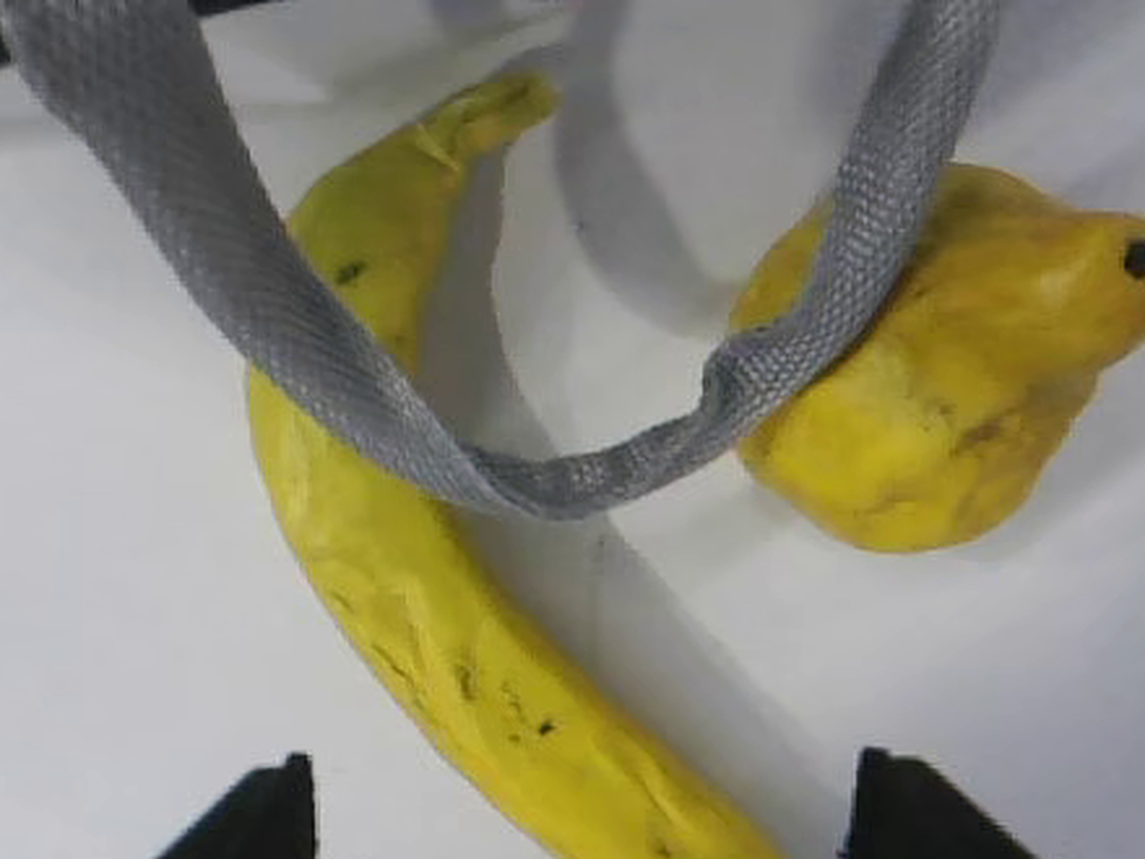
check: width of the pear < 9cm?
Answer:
Yep.
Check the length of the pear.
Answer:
7.1cm.
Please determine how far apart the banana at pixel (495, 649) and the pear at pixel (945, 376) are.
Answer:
9.4cm.
